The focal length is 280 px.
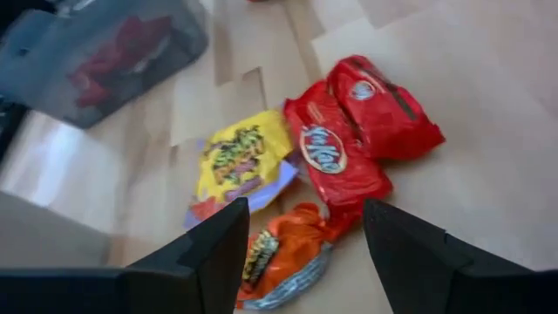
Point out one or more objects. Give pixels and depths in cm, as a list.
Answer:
- yellow packet [237, 157]: 17.3 cm

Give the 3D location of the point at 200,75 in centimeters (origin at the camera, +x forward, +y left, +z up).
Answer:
(25.9, 7.5, 7.7)

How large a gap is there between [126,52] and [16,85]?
3.93 inches

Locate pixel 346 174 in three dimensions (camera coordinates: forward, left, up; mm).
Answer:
(135, -31, -7)

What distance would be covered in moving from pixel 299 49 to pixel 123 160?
0.578 feet

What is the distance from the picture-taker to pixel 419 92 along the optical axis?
156 mm

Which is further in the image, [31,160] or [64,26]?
[31,160]

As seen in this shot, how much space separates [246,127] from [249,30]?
0.13 metres

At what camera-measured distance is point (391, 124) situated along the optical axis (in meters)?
0.13

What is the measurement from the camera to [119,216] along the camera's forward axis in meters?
0.21

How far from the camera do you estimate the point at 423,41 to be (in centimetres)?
17.1

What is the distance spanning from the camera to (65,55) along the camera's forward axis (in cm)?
23.5

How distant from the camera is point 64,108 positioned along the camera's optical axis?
10.80 inches

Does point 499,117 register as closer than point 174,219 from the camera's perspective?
Yes

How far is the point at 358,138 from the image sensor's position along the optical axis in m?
0.14

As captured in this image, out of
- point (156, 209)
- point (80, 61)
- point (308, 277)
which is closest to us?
point (308, 277)

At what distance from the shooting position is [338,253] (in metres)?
0.13
